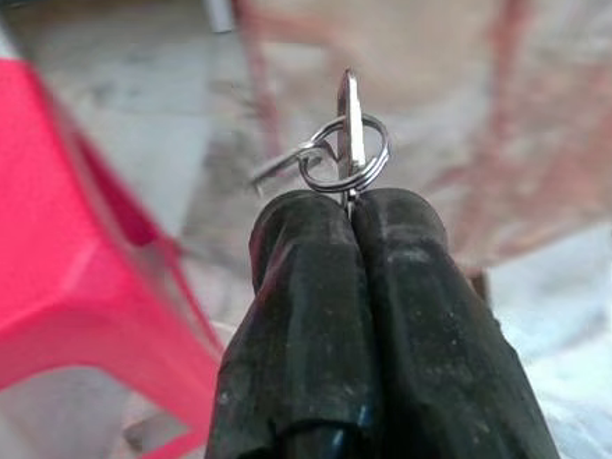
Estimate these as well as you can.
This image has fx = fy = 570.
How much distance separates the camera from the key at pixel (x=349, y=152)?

0.103 m

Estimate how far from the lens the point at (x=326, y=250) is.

0.071 m

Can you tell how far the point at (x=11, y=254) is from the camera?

0.347 m

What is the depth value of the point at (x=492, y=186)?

0.423 m

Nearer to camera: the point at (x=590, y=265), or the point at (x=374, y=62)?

The point at (x=374, y=62)

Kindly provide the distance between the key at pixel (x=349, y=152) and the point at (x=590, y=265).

0.824 m

